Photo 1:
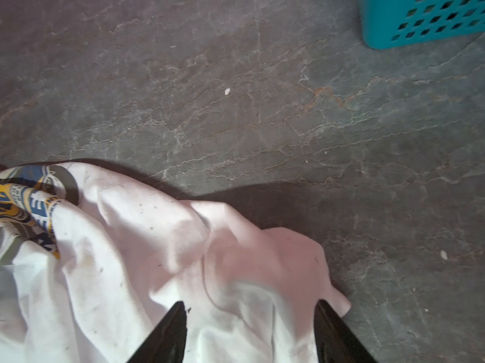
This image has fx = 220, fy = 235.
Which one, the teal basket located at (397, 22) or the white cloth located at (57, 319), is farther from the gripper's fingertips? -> teal basket
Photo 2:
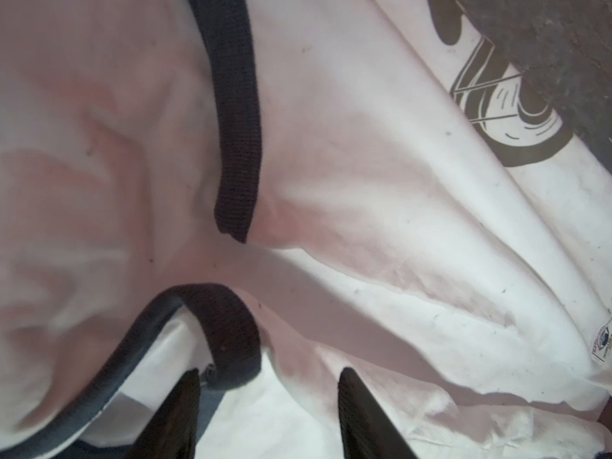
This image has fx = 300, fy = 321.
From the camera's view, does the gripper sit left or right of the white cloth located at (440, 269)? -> left
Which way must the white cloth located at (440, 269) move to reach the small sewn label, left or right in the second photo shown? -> right
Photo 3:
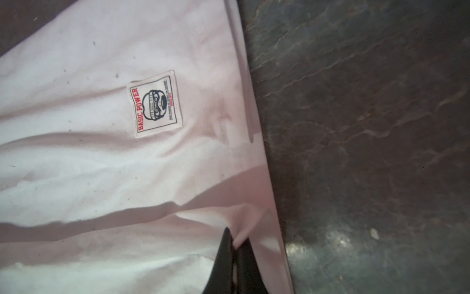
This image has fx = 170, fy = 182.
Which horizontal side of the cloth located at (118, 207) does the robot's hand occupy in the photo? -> right
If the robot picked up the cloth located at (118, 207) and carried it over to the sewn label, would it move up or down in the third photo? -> up
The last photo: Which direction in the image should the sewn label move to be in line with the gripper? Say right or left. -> right
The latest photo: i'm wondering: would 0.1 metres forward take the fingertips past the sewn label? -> Yes
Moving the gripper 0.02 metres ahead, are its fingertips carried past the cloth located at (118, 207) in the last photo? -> No
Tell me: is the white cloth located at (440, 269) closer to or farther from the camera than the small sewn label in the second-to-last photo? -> closer
